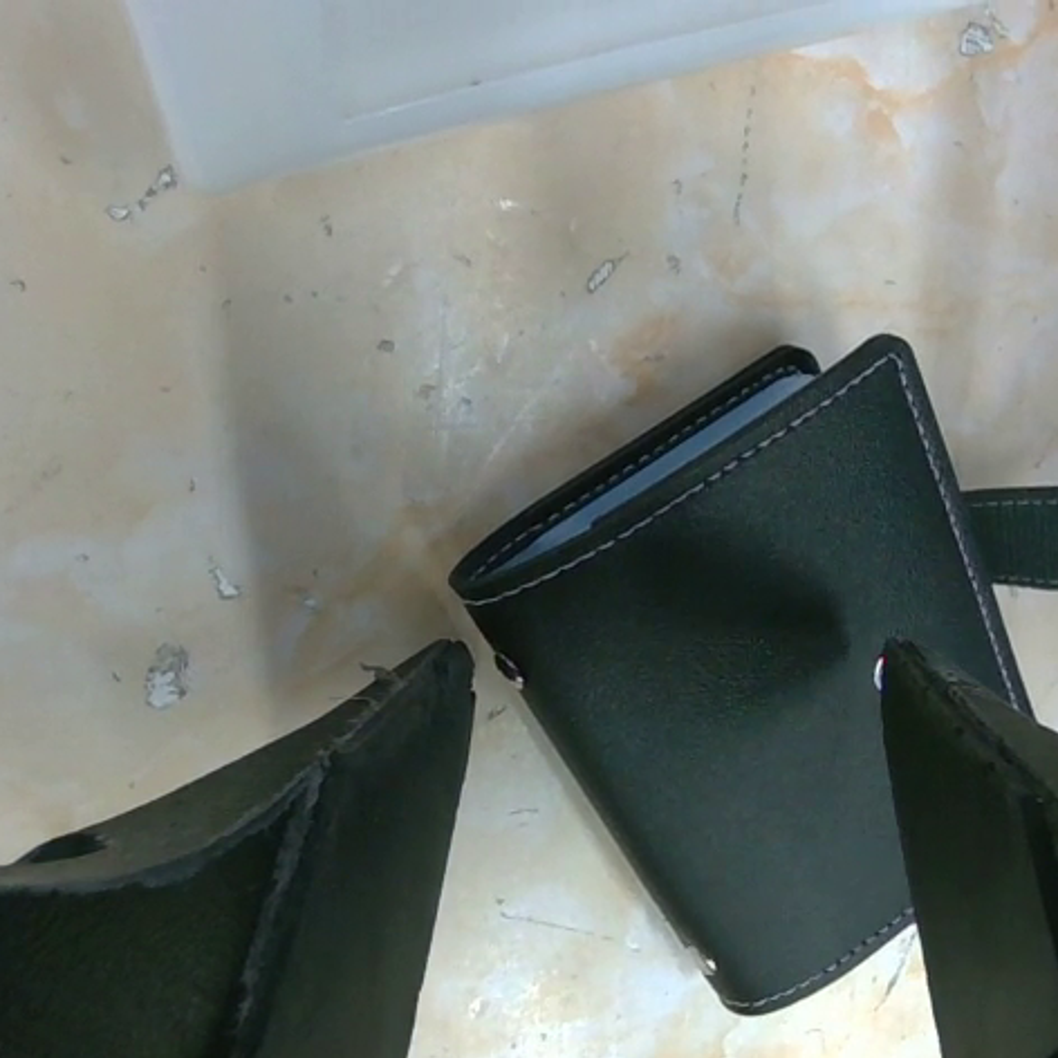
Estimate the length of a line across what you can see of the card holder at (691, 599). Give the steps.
Real size ≈ 7.6 cm
Edge pixels: (593, 800), (976, 554)
Size in pixels = sqrt((976 - 593)^2 + (800 - 554)^2) = 455 px
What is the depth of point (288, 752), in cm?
9.8
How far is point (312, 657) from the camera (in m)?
0.143
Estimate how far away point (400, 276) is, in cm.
13.7
